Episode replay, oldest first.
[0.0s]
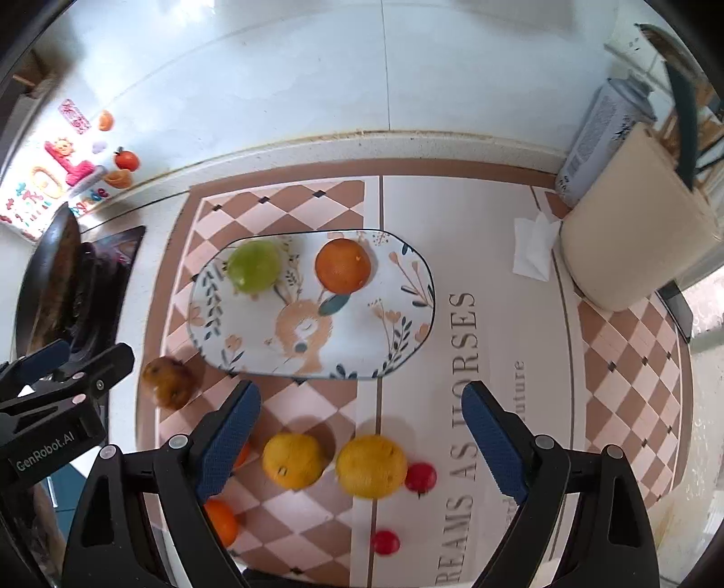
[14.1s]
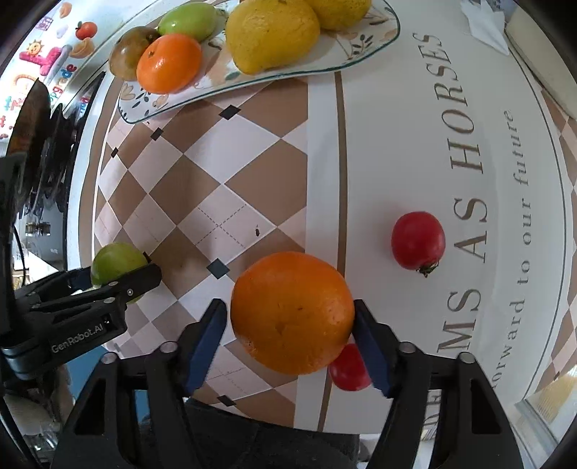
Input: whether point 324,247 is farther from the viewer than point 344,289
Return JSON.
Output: {"estimate": true}
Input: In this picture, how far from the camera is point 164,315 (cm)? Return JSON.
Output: {"estimate_cm": 16.7}
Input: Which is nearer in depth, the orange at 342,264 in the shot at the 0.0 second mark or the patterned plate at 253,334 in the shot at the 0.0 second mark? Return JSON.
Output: {"estimate": "orange"}
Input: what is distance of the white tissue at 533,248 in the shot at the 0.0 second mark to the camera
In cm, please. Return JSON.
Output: {"estimate_cm": 27.7}
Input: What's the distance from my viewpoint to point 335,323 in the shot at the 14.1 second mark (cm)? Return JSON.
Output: {"estimate_cm": 9.2}
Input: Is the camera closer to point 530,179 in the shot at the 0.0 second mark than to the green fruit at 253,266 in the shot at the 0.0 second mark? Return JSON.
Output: {"estimate": false}
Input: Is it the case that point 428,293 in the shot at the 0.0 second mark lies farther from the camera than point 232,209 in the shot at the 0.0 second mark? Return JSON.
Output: {"estimate": false}
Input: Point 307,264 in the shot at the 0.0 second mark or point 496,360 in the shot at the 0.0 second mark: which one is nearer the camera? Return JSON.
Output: {"estimate": "point 496,360 in the shot at the 0.0 second mark"}
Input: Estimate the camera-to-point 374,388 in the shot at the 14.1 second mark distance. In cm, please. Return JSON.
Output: {"estimate_cm": 12.4}
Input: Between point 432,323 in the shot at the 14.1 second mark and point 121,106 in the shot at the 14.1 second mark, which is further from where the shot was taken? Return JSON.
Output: {"estimate": "point 121,106 in the shot at the 14.1 second mark"}
